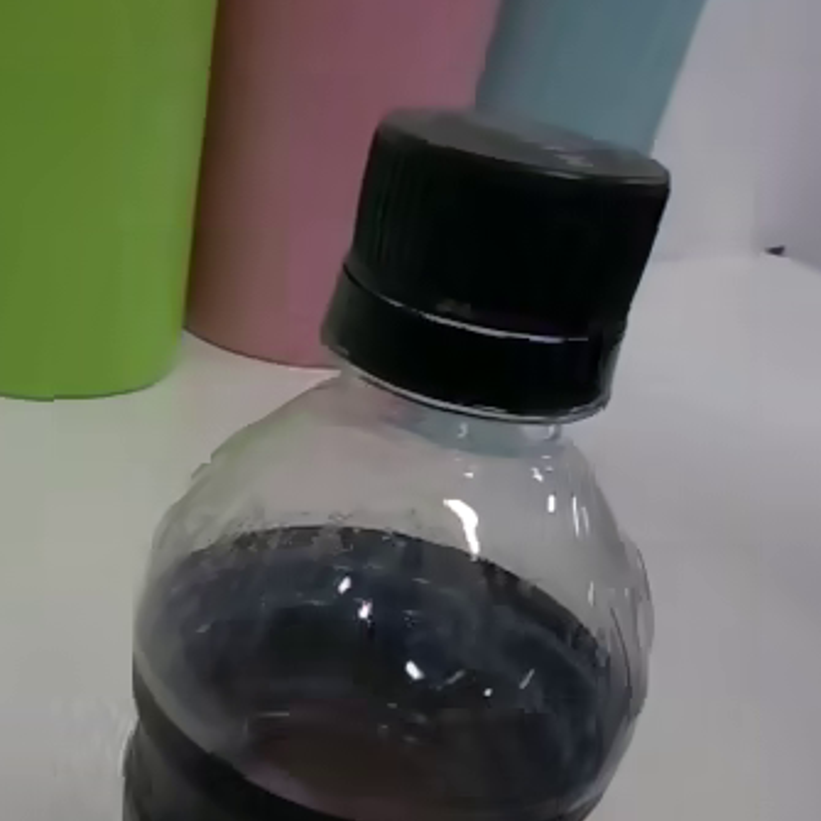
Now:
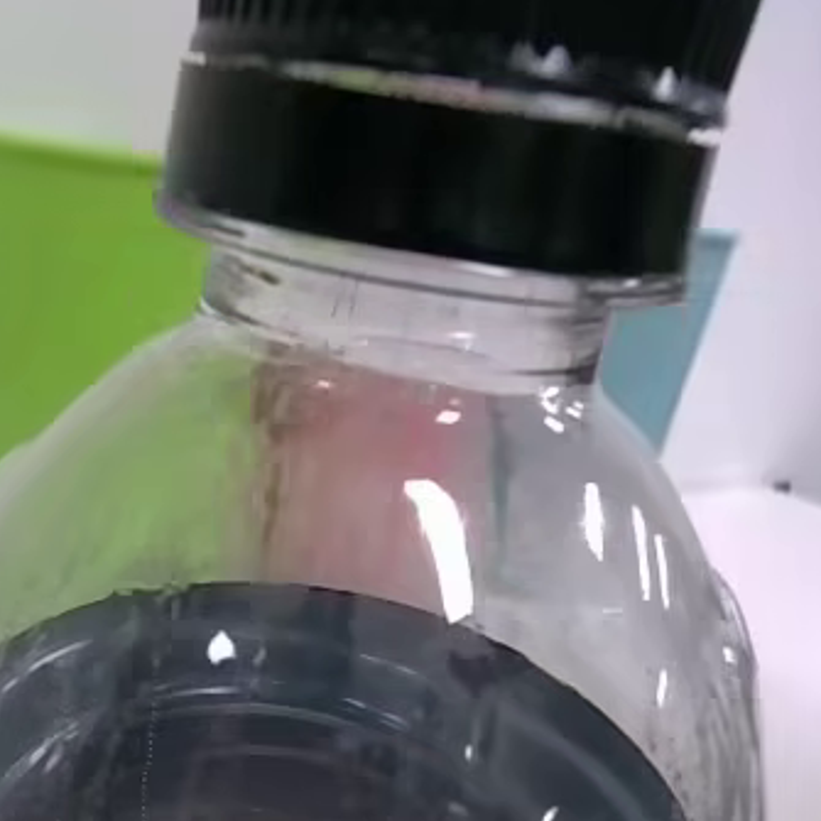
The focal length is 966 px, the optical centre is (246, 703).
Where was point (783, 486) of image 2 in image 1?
[777, 251]
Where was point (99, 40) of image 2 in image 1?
out of view
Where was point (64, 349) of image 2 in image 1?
[3, 28]
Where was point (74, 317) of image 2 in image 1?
out of view
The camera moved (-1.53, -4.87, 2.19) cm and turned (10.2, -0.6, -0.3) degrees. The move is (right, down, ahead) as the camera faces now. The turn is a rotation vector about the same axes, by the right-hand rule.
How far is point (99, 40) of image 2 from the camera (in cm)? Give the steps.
Match in image 1: out of view, so can't triangulate
Estimated depth ≈ 47.0 cm
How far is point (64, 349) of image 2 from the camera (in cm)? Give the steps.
Match in image 1: (3, 28)
Lens distortion: too large to triangulate
Estimated depth ≈ 38.6 cm
